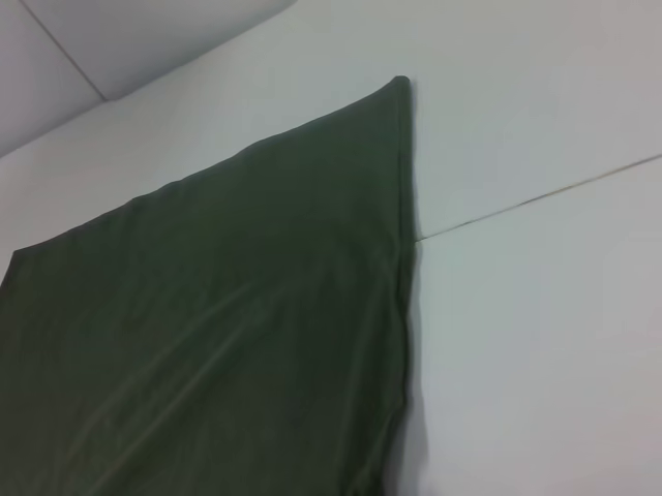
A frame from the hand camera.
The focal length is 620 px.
[INFO] range to the point at [583, 26]: 515 mm.
[INFO] range to the point at [577, 318]: 330 mm.
[INFO] range to the point at [519, 280]: 366 mm.
[INFO] range to the point at [313, 282]: 456 mm.
[INFO] range to the point at [614, 270]: 339 mm.
